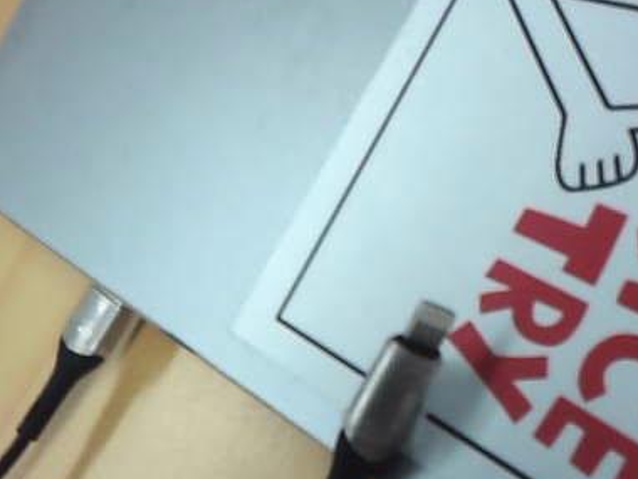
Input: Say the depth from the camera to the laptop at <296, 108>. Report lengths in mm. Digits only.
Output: 159
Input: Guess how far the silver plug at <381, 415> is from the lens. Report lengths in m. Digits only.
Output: 0.118
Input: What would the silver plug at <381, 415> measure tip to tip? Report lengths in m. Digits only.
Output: 0.027
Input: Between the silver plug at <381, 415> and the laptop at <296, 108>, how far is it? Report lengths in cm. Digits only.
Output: 7.2
